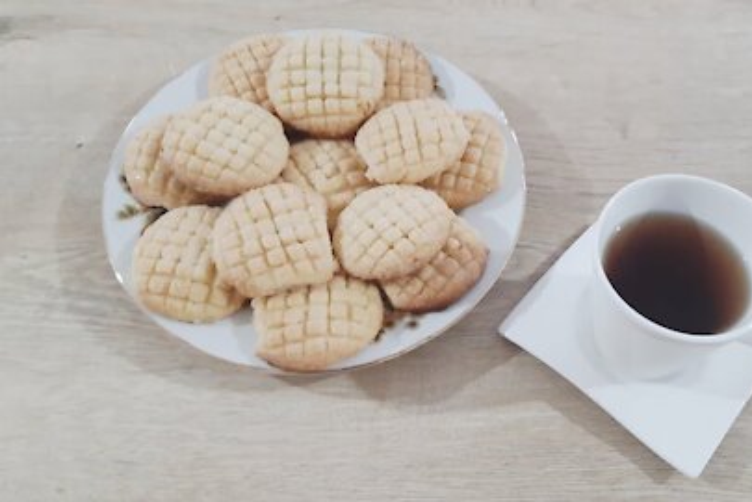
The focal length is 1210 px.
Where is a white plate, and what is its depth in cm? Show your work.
Pixel: (403, 331)
Edge pixels: (106, 235), (522, 216)
Size in the image = √((522 - 106)² + (235 - 216)²) = 416 px
Physical size ≈ 20.8 cm
Distance from the camera = focal length · physical size / size in the image = 1210 · 20.8 / 416 = 60.5 cm
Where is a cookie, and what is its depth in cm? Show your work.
Pixel: (318, 324)
Edge pixels: (259, 341), (383, 305)
Size in the image = √((383 - 259)² + (341 - 305)²) = 129 px
Physical size ≈ 6.0 cm
Distance from the camera = focal length · physical size / size in the image = 1210 · 6.0 / 129 = 56.3 cm
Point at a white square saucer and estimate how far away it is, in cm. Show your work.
Pixel: (626, 400)
Edge pixels: (524, 298), (728, 428)
Size in the image = √((728 - 524)² + (428 - 298)²) = 242 px
Physical size ≈ 11.5 cm
Distance from the camera = focal length · physical size / size in the image = 1210 · 11.5 / 242 = 57.5 cm
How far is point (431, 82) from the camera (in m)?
0.648
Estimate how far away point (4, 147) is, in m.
0.676
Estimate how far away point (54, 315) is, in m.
0.614
